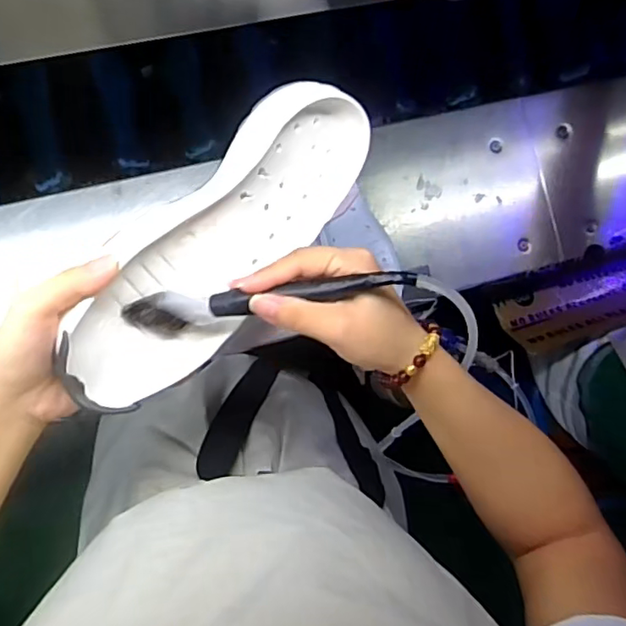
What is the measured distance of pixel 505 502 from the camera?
0.36 meters

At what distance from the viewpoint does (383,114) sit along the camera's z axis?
0.78 m

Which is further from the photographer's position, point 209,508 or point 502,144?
point 502,144

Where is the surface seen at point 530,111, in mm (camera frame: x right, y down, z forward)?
(286, -265, 747)

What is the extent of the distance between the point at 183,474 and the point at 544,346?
71.8 cm

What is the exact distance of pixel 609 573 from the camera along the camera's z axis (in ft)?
1.08

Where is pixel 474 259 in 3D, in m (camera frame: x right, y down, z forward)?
(0.206, -0.069, 0.728)

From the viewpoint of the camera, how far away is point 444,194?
2.382 ft

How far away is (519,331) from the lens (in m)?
0.83

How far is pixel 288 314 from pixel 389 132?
1.529 ft

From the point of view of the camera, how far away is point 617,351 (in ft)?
2.71

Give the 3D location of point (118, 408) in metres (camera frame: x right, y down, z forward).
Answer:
(-0.116, 0.057, 0.339)

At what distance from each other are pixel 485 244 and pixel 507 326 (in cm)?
17.3

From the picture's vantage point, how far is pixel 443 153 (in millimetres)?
726

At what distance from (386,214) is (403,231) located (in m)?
0.03

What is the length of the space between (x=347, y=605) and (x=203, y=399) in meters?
0.31

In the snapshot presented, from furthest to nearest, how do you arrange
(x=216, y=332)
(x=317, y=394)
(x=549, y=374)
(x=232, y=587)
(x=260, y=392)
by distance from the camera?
(x=549, y=374)
(x=317, y=394)
(x=260, y=392)
(x=216, y=332)
(x=232, y=587)

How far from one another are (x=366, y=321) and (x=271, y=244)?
10.5cm

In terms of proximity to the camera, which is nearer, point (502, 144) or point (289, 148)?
point (289, 148)

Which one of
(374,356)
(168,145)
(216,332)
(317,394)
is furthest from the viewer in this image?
(168,145)

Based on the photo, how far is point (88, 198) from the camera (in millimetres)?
633

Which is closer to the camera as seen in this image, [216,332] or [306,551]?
[306,551]

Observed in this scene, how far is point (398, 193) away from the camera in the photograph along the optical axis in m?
0.71
